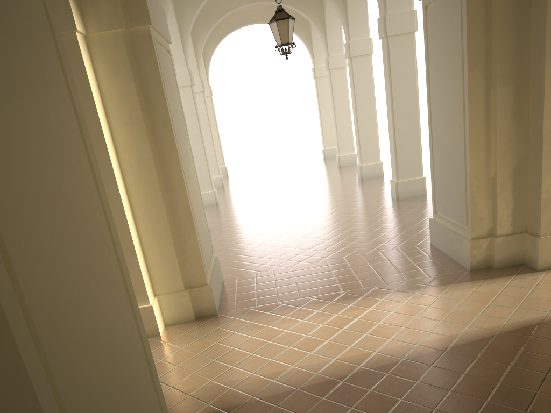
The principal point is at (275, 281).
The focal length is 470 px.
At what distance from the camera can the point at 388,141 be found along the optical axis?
25263 mm

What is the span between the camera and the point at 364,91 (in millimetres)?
14123

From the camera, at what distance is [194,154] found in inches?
570

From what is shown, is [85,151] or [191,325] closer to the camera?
[85,151]

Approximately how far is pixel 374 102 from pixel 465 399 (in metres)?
12.3

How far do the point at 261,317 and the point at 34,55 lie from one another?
4.31m

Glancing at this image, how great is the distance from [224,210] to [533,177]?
30.3 ft

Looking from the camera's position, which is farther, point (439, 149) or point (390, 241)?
point (390, 241)

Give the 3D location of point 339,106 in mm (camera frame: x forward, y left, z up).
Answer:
(17859, -2417, 6632)

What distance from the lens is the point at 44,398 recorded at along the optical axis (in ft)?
5.77

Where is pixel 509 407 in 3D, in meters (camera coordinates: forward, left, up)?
(3.69, -1.83, -0.99)

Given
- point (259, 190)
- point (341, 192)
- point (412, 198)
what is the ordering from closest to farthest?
point (412, 198)
point (341, 192)
point (259, 190)

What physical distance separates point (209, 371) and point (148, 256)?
191cm

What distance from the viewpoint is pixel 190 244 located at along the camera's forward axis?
615 cm

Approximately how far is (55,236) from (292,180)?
51.0ft

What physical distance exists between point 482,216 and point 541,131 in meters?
1.21

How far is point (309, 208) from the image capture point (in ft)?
39.5

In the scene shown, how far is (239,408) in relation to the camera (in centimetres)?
427

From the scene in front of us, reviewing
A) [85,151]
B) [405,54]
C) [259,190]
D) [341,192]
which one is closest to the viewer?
[85,151]

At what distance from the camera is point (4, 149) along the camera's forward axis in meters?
1.77

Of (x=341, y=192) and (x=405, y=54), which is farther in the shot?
(x=341, y=192)

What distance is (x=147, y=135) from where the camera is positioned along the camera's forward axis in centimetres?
564

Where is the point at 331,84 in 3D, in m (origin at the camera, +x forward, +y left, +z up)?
(17.60, -2.08, 7.38)
